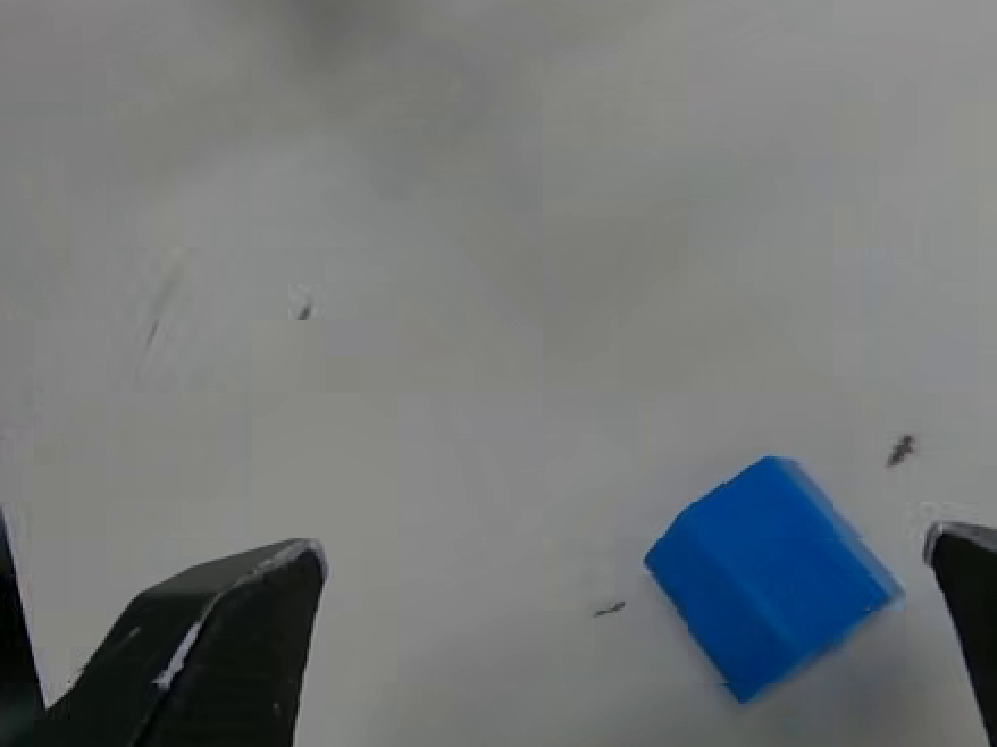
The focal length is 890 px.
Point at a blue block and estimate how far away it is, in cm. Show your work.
Pixel: (761, 568)
Edges: (689, 626), (843, 521)
Span in the image = sqrt((843 - 689)^2 + (626 - 521)^2) = 186 px
Actual span ≈ 2.8 cm
Depth = focal length * actual span / span in the image = 890 * 2.8 / 186 = 13.4 cm
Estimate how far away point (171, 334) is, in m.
0.19
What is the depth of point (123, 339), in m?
0.19
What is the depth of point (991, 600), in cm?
8.9
